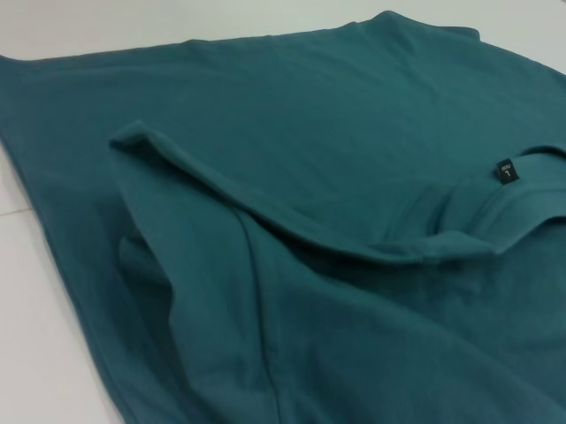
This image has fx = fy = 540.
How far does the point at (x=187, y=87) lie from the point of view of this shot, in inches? About 17.1 in
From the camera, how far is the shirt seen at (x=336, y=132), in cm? About 41.3 cm
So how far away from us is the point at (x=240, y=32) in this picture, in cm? About 55.2 cm
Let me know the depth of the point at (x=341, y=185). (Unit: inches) About 14.1 in
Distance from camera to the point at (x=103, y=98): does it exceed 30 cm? Yes
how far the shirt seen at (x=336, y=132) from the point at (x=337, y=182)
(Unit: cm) About 6.7 cm
